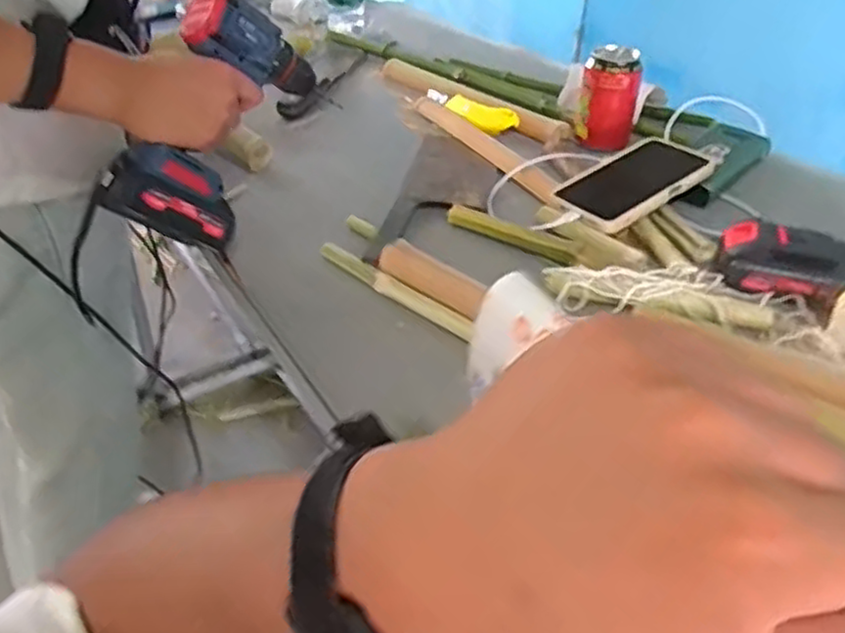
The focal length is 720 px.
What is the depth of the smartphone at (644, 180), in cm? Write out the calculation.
Edge pixels: (555, 196), (715, 162)
Physical span across the view ≈ 16.9 cm
Span in pixels = √((715 − 555)² + (196 − 162)²) = 164 px
Distance = focal length × physical span / span in pixels = 720 × 16.9 / 164 = 74.2 cm
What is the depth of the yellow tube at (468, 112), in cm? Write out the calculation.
Edge pixels: (427, 96), (520, 122)
Physical span across the view ≈ 12.9 cm
Span in pixels = √((520 − 427)² + (122 − 96)²) = 97 px
Distance = focal length × physical span / span in pixels = 720 × 12.9 / 97 = 95.8 cm
